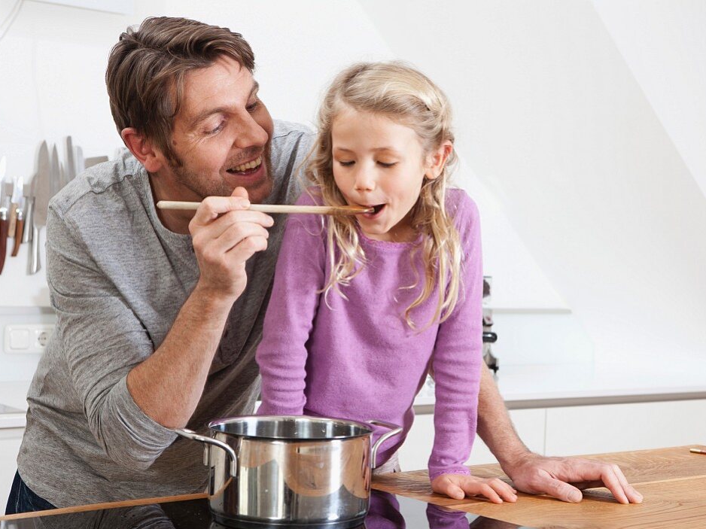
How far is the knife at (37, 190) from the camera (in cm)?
255.3
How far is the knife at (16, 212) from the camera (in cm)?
253.1
